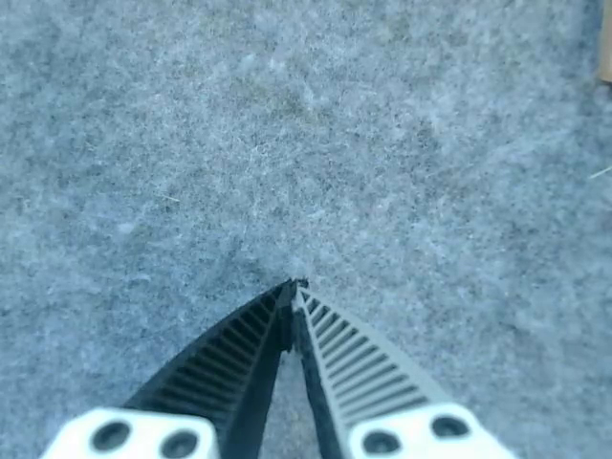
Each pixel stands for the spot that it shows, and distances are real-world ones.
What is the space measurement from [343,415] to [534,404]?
0.078 meters

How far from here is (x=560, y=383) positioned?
125mm

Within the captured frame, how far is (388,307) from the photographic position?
0.130m

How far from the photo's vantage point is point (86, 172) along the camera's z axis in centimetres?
13.9

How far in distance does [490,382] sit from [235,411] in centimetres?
8.0

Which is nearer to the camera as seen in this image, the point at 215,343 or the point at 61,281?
the point at 215,343

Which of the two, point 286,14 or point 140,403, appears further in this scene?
point 286,14

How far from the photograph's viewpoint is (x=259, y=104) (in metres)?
0.138

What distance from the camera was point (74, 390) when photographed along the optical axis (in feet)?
0.432

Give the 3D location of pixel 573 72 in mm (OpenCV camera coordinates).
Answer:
(83, -49, 134)

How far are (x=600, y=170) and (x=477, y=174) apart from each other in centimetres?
3.6

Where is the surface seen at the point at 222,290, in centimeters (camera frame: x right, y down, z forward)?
(-2.6, 1.8, 13.3)

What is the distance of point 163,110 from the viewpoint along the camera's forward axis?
0.457ft

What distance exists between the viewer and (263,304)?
116 mm

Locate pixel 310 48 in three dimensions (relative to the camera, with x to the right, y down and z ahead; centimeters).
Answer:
(0.2, -5.9, 13.9)

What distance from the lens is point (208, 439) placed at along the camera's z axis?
69mm

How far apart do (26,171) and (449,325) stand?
0.141m

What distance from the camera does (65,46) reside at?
0.470 feet

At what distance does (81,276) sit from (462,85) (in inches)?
5.23

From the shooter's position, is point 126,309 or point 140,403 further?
point 126,309
